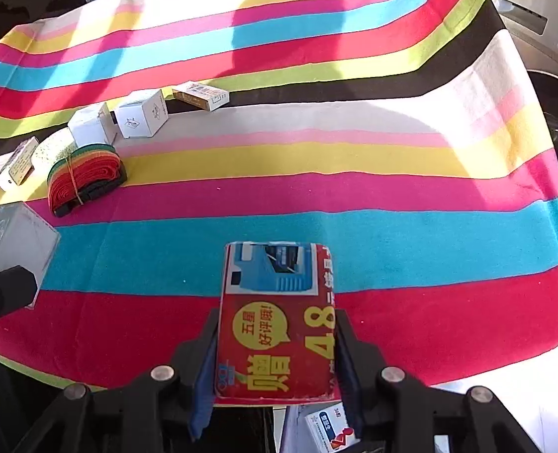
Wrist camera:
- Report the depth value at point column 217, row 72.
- Close to 38.5 cm.
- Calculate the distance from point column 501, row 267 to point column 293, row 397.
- Around 18.1 cm, point to point.
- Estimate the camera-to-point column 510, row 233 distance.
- 19.3 cm or so.
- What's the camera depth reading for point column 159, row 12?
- Maybe 42.4 cm.
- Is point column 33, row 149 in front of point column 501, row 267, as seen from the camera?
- nope
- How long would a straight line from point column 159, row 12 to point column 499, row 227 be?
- Around 59.5 cm.
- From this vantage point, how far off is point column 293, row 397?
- Approximately 8.1 cm.
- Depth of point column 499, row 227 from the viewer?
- About 19.7 cm.
